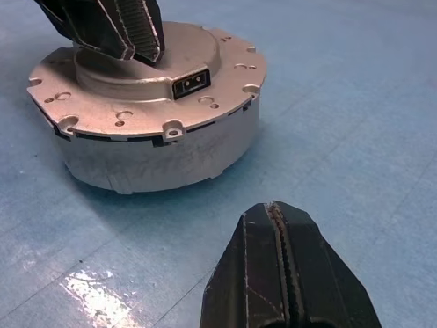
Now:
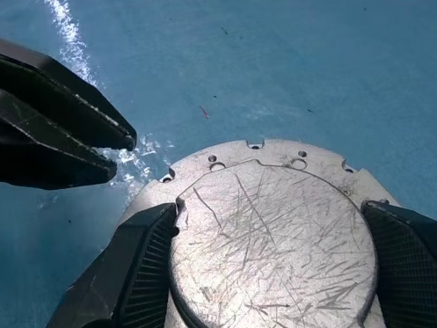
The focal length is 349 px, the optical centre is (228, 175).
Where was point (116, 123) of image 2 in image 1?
moved
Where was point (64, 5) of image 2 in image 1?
out of view
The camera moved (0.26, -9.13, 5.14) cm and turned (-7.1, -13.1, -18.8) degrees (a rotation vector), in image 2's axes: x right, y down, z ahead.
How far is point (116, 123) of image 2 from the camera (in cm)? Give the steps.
Same point in image 1: it moved, so can't triangulate
Depth by eye: about 10.6 cm
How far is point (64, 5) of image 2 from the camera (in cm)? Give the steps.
Same point in image 1: out of view, so can't triangulate
Depth by eye: about 30.0 cm
